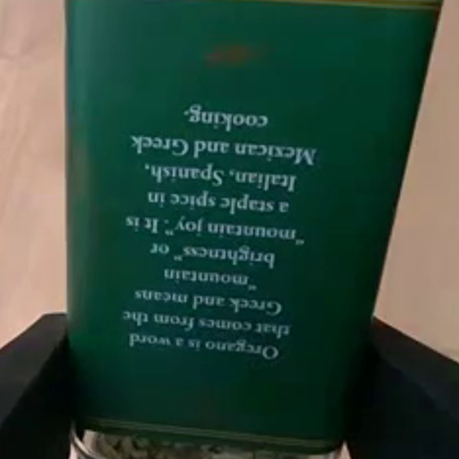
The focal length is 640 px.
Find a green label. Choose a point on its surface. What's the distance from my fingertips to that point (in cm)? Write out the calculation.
Where the fingertips would meet: pixel (199, 351), depth ≈ 11.0 cm
Green label: pixel (224, 195), depth ≈ 7.4 cm
Ahead = object depth - fingertip depth = 7.4 - 11.0 = -3.6 cm
Right of the fingertips ≈ 0.0 cm
Down from the fingertips ≈ -2.4 cm
Distance = sqrt(ahead^2 + right^2 + down^2) = sqrt((-3.6)^2 + 0.0^2 + (-2.4)^2) = 4.3 cm
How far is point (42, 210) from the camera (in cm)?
31.4
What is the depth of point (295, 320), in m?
0.079
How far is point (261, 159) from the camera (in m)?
0.072
